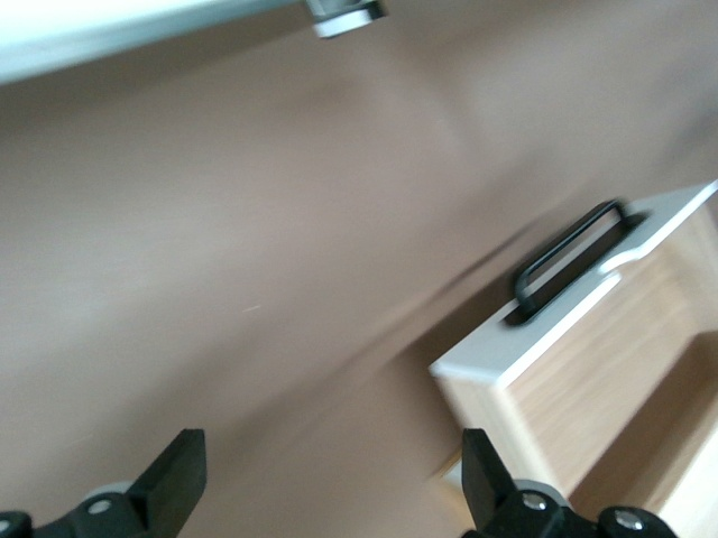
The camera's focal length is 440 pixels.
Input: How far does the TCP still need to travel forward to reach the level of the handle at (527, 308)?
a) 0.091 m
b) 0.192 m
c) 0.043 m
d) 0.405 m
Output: b
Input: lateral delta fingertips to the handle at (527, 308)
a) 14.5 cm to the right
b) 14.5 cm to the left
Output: a
